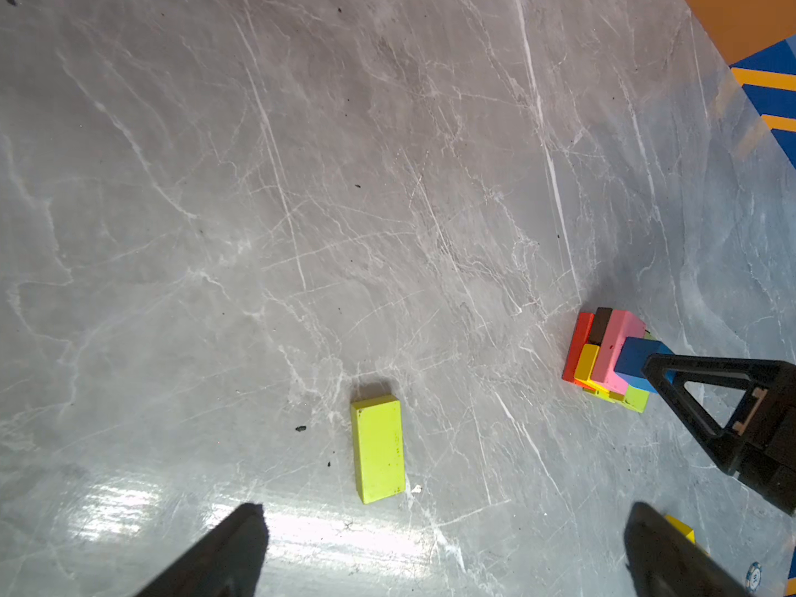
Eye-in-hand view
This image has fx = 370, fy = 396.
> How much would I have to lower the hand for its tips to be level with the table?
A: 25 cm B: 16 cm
B
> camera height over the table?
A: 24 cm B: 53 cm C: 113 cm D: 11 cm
A
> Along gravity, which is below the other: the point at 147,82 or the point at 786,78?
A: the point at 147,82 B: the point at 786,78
A
